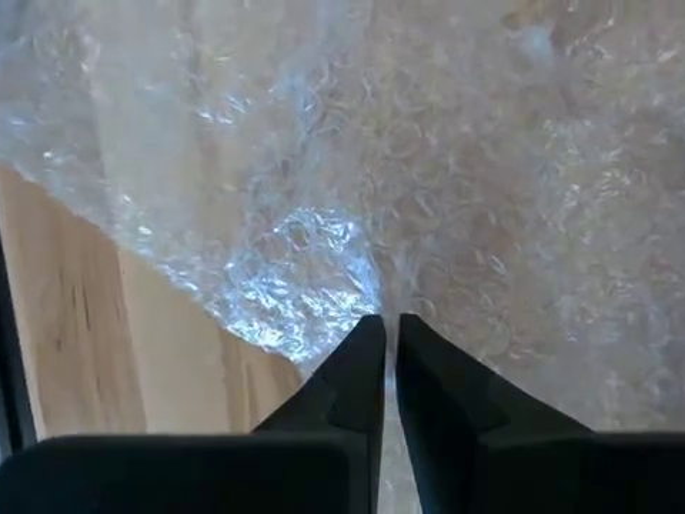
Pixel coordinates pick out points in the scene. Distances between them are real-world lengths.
As the crow flies, the spot at 147,156 to the spot at 214,420 is 0.09 metres.
The depth of the spot at 681,280 is 0.11 metres.
The photo places the spot at 112,486 at a depth of 0.03 metres.
From where the picture was taken, the spot at 455,300 is about 0.13 metres away.
